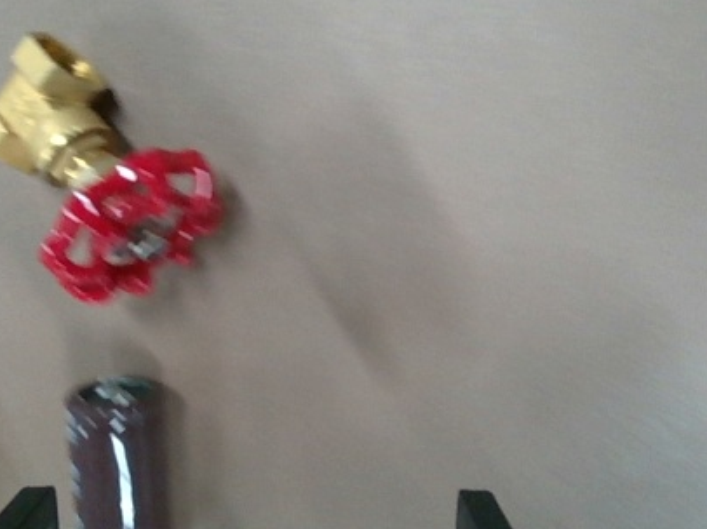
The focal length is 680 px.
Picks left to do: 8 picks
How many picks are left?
There are 8 picks left.
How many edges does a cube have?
A cube has 12 edges.
Estimate depth: the spot at (417,287). Give it in cm.
19.8 cm
Compute the depth of the dark maroon capacitor at (122,489) in camera coordinates. Give it in cm.
19.8 cm
The spot at (232,53) vs the red handwheel at (112,204), which is nearer the lens?
the red handwheel at (112,204)
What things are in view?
A brass valve with a red handwheel, a dark maroon cylinder, and two dark gripper tips.
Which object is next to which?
The dark cylinder is next to the valve.
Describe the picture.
A brass valve with a red handwheel and a dark, shiny cylinder lie on a plain pale surface, with gripper tips at the bottom edge.
I'd like to know the distance between the red handwheel at (112,204) and the dark maroon capacitor at (122,489). Give it in cm.
9.2 cm
